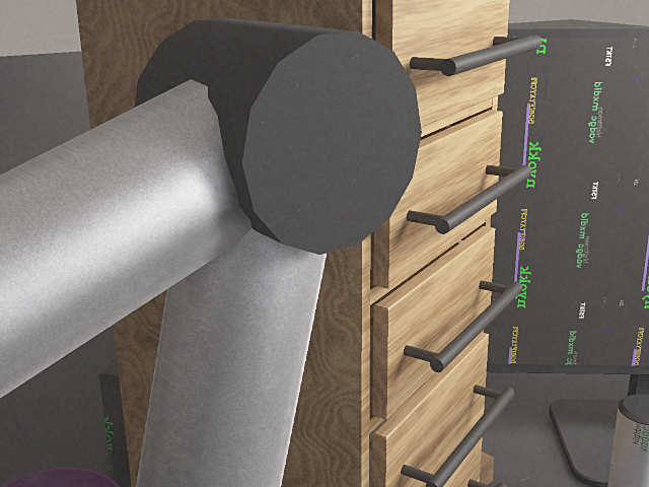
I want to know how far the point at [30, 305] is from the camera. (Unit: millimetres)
About 312 millimetres.
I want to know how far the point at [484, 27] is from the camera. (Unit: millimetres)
About 620 millimetres.
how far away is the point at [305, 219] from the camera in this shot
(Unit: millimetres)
About 378 millimetres.
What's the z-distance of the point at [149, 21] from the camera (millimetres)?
About 580 millimetres.
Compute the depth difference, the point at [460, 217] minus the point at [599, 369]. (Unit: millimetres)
About -358 millimetres.
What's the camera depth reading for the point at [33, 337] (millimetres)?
About 317 millimetres.
